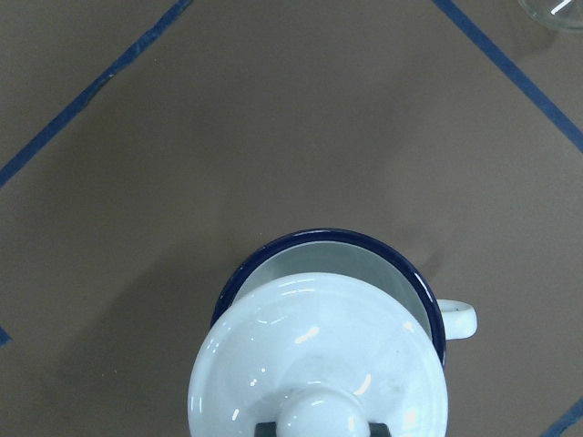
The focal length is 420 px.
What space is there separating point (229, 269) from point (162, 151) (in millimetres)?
98

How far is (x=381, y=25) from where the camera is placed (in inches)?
11.80

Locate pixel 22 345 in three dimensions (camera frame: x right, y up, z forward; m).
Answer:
(-0.197, -0.092, 0.307)

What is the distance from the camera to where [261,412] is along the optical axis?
0.16 m

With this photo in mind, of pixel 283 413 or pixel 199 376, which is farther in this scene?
pixel 199 376

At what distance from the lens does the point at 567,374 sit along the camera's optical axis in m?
0.29

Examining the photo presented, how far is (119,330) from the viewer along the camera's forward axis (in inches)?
11.96

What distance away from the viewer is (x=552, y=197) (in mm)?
291

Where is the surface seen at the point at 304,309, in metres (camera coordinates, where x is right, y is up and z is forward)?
(0.005, -0.034, 0.160)

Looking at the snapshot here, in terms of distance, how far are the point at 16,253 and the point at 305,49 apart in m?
0.26

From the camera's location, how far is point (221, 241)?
0.990 ft

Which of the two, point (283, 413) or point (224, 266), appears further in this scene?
point (224, 266)

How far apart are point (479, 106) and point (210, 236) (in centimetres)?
21.0

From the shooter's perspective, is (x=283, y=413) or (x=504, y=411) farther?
(x=504, y=411)

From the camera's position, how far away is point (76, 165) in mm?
308

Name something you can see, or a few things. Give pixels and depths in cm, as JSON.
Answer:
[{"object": "round white lid", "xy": [318, 359], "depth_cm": 15.6}, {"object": "cup", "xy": [321, 238], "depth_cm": 21.2}]

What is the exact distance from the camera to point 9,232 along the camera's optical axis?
309mm

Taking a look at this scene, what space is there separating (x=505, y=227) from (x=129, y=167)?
26.8 centimetres
